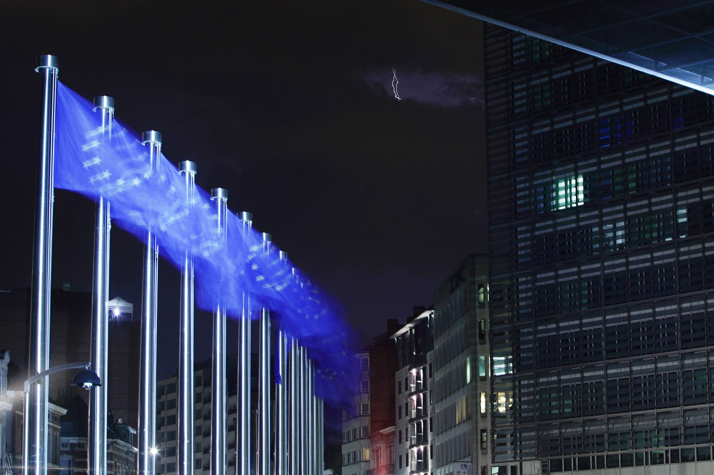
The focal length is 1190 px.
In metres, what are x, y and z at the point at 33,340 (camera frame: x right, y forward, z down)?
(-8.16, 29.95, 2.60)

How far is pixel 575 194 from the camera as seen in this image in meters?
72.8

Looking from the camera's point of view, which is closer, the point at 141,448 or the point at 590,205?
the point at 141,448

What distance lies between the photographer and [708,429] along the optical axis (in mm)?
63250

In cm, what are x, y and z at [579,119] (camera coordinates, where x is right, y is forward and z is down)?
(1368, 7319, -729)

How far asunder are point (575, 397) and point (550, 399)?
2.08 meters

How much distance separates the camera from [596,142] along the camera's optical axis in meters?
71.9

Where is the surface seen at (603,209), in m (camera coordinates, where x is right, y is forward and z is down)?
(14.73, 71.00, -1.66)

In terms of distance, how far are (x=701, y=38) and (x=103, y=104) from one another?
875 inches

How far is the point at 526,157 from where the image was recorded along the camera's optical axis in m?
76.1

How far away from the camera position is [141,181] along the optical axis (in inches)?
1770

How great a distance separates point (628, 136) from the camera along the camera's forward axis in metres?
69.9

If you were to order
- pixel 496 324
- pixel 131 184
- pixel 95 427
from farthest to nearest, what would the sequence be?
pixel 496 324
pixel 131 184
pixel 95 427

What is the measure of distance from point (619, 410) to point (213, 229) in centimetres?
2638

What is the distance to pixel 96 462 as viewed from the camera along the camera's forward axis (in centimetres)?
3453

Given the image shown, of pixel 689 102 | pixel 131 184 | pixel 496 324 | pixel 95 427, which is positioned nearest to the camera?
pixel 95 427

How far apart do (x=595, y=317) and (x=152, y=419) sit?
3543 centimetres

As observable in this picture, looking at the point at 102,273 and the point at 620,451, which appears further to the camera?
the point at 620,451

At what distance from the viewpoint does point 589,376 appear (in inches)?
2793

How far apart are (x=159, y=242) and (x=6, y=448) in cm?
2929

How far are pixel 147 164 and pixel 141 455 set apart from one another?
11.6 m

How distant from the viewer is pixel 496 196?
7750 cm

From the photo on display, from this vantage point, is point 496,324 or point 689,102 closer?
point 689,102
